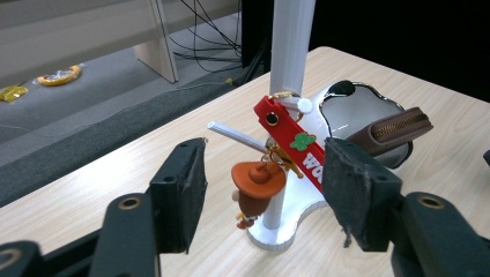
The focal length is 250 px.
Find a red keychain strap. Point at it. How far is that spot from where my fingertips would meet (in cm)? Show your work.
Where the fingertips would meet: pixel (266, 155), depth ~ 11.4 cm
Red keychain strap: pixel (295, 141), depth ~ 14.8 cm
Ahead = object depth - fingertip depth = 14.8 - 11.4 = 3.4 cm
Right of the fingertips ~ 2.0 cm
Down from the fingertips ~ -0.6 cm
Straight-line distance = sqrt(ahead**2 + right**2 + down**2) = sqrt(3.4**2 + 2.0**2 + (-0.6)**2) = 4.0 cm
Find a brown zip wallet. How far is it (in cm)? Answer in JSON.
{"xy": [396, 129], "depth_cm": 23.6}
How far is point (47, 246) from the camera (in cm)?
28.7
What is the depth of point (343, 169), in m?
0.086
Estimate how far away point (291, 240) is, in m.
0.280
